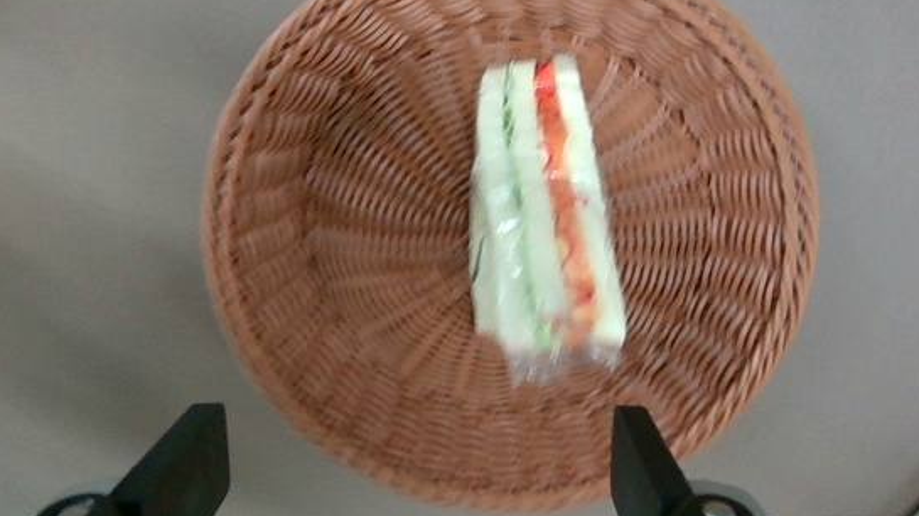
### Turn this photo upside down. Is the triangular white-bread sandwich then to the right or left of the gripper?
Left.

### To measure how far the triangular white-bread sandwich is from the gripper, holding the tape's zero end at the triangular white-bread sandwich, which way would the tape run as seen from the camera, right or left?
Left.

